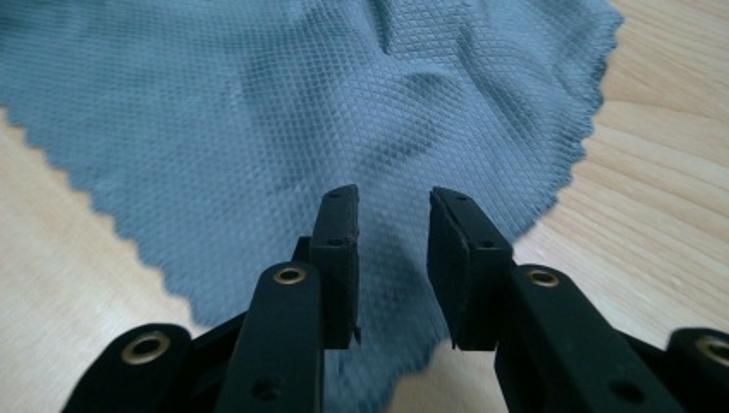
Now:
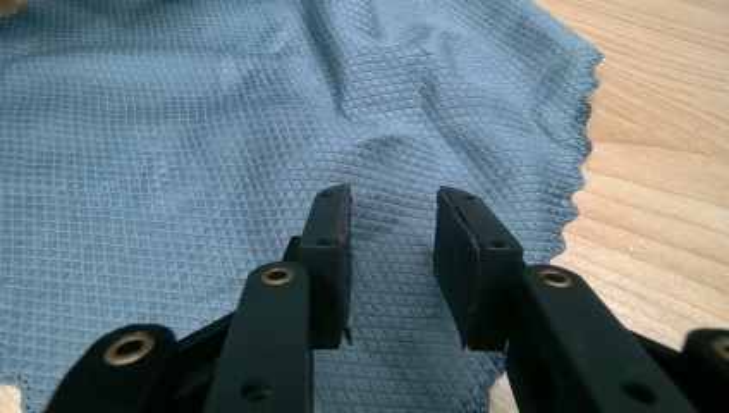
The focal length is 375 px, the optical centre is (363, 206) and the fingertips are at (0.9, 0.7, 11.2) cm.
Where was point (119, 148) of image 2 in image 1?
[201, 71]
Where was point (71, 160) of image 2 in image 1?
[162, 77]
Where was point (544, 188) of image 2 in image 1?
[558, 130]
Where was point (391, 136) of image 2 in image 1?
[432, 74]
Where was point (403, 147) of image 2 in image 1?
[440, 85]
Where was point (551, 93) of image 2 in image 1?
[572, 52]
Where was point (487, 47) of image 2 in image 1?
[518, 8]
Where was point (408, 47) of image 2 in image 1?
[450, 0]
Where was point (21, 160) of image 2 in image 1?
[121, 74]
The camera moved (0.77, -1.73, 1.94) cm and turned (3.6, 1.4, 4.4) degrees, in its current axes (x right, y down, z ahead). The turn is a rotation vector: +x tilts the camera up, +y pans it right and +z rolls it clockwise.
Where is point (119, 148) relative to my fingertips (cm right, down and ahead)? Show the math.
Match in image 1: (201, 71)
Lens distortion: small
With the camera's turn undone = (201, 71) rotated by (-3.6, -1.4, -4.4) degrees = (184, 109)
Disparity in x = 184 - 119 = 65 px
Pixels from centre = 184 - 363 = -179 px
Depth = (focal length × move right - pixels from centre × move ahead) / disparity = (375 × 0.77 - (-179) × 1.94) / 65 = (288.75 - (-347.26)) / 65 = 636.01 / 65 = 9.8 cm
Right of the camera = (x - centre x) × depth / focal length = (119 - 363) × 9.8 / 375 = -6.4 cm
Down from the camera = (y - centre y) × depth / focal length = (148 - 206) × 9.8 / 375 = -1.5 cm
Offset = (right, down, depth) - fingertips = (-6.4, -1.5, 9.8) - (0.9, 0.7, 11.2) = (-7.3, -2.2, -1.4) cm
Between the fingers? no
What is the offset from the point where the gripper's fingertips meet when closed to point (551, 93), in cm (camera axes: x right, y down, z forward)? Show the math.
Match in image 1: (572, 52)
Lens distortion: small
With the camera's turn undone = (572, 52) rotated by (-3.6, -1.4, -4.4) degrees = (544, 66)
Disparity in y = 66 - 93 = -27 px
Pixels from centre = 66 - 206 = -140 px
Depth = (focal length × move down - pixels from centre × move ahead) / disparity = (375 × (-1.73) - (-140) × 1.94) / (-27) = (-648.75 - (-271.6)) / (-27) = -377.15 / (-27) = 14.0 cm
Right of the camera = (x - centre x) × depth / focal length = (551 - 363) × 14.0 / 375 = 7.0 cm
Down from the camera = (y - centre y) × depth / focal length = (93 - 206) × 14.0 / 375 = -4.2 cm
Offset = (right, down, depth) - fingertips = (7.0, -4.2, 14.0) - (0.9, 0.7, 11.2) = (6.1, -4.9, 2.8) cm
Between the fingers? no
